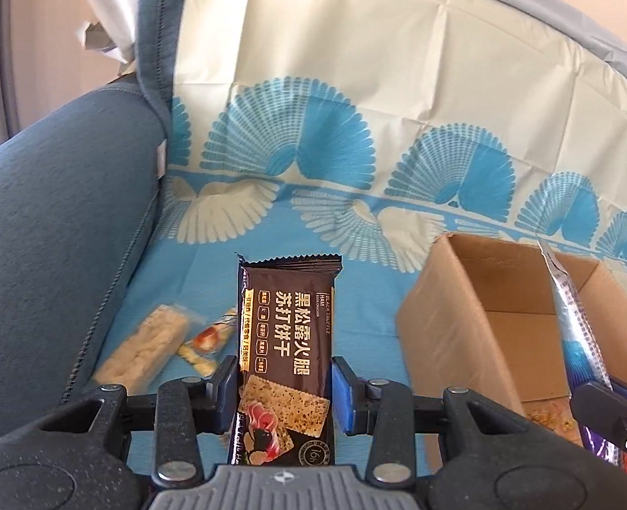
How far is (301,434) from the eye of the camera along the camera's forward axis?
0.423ft

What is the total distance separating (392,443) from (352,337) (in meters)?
0.327

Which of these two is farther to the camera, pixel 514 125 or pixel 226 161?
pixel 514 125

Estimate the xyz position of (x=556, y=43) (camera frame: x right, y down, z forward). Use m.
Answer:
(0.478, -0.416, 0.505)

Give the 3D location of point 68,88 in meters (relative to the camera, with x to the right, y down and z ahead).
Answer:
(-0.528, -0.380, 0.610)

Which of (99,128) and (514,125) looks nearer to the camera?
(99,128)

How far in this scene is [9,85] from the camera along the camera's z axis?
0.552 meters

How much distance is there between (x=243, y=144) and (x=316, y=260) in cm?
39.3

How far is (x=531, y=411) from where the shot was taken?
1.024ft

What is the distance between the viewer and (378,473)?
5.9 cm

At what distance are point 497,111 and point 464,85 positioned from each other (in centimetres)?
8.1

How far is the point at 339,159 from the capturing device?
556 mm

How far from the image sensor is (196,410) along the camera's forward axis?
90 millimetres

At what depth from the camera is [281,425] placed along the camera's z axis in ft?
0.425

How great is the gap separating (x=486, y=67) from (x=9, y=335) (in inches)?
27.82

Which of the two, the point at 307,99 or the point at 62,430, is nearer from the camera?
the point at 62,430

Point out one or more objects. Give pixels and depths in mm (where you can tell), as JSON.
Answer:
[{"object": "dark brown cracker packet", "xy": [285, 341], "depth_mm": 145}, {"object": "cloth", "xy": [372, 95], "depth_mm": 528}, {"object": "slate-blue sofa", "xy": [18, 242], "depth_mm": 199}, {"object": "clear-wrapped pale cream bar", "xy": [146, 347]}]

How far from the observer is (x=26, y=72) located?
0.563 m
